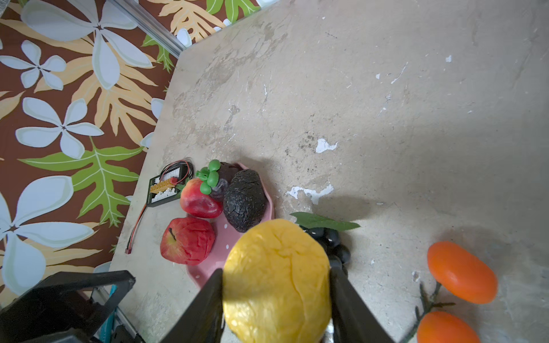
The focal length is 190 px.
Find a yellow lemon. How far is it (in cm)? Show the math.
Pixel: (277, 306)
Edge pixels: (223, 281), (328, 281)
Apparent span = 328 - 223 = 105 px
True span ≈ 4.6 cm
Depth = focal length * true span / apparent span = 190 * 4.6 / 105 = 8.3 cm
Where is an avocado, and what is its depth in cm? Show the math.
Pixel: (244, 200)
Edge pixels: (223, 207), (264, 194)
Apparent span = sqrt((264 - 223)^2 + (207 - 194)^2) = 43 px
True span ≈ 5.7 cm
Depth = focal length * true span / apparent span = 190 * 5.7 / 43 = 25.2 cm
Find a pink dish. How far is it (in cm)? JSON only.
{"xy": [227, 235], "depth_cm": 31.6}
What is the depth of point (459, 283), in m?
0.144
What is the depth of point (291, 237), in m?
0.092
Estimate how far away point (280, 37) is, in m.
0.389
